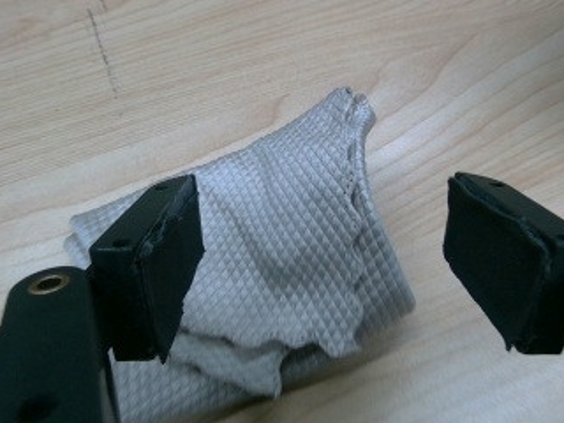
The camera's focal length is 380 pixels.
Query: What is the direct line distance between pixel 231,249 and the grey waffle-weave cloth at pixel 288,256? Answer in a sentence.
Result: A straight line from pixel 231,249 to the grey waffle-weave cloth at pixel 288,256 would be 1.8 centimeters long.
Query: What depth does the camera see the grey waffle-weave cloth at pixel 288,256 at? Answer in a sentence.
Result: In camera coordinates, the grey waffle-weave cloth at pixel 288,256 has a depth of 11.7 centimeters.
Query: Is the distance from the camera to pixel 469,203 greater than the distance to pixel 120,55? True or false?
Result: false
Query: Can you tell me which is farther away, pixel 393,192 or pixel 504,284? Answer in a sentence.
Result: Depth comparison of pixel 393,192 and pixel 504,284: the farther is pixel 393,192.
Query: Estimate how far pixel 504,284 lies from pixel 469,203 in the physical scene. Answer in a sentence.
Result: The vector from pixel 469,203 to pixel 504,284 has a length of 1.9 centimeters.
